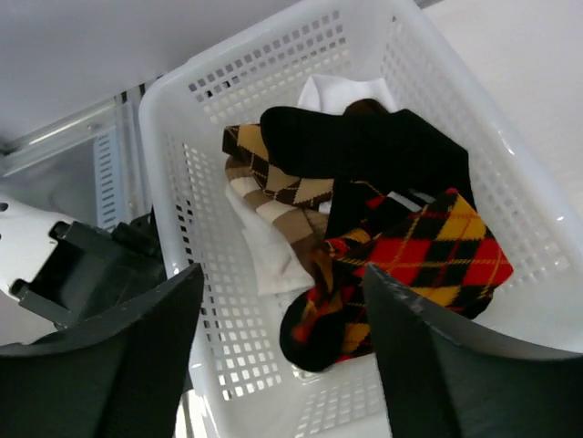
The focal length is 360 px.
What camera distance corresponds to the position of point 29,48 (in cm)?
41.5

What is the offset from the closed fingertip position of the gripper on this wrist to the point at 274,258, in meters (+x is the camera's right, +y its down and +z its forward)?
(-0.012, 0.015, 0.190)

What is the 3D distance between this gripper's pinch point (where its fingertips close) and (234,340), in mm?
164

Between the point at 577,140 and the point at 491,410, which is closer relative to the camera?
the point at 491,410

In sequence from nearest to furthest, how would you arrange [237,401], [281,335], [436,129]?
[237,401], [436,129], [281,335]

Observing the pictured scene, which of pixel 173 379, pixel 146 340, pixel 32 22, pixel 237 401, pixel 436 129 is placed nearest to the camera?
pixel 146 340

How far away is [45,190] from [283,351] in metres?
0.406

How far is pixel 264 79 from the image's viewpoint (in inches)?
14.52

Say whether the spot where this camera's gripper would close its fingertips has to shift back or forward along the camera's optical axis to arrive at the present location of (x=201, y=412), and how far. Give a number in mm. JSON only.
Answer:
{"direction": "forward", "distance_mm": 83}

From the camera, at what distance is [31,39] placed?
407 millimetres

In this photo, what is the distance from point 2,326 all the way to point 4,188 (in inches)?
8.02

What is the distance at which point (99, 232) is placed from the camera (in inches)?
10.20

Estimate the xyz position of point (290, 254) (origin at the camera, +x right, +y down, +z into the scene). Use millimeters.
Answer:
(-1, 30, 337)

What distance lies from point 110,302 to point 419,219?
0.224m

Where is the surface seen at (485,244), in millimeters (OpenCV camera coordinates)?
(137, 16, 250)

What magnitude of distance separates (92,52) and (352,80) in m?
0.324

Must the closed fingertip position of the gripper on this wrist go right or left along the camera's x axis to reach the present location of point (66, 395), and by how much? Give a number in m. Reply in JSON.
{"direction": "left", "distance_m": 0.033}

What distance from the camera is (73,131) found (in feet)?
1.658

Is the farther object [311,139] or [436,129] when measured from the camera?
[311,139]

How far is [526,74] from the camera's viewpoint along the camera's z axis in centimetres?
35.9

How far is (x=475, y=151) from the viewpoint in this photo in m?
0.268

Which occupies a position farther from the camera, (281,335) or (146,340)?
(281,335)

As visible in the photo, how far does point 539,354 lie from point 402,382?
4.9 centimetres

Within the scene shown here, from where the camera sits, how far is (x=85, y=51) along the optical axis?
436 mm

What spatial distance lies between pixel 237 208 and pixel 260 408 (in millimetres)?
193

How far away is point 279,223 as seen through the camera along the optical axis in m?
0.341

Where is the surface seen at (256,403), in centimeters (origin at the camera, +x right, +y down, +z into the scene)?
(-2.6, 13.5, 26.3)
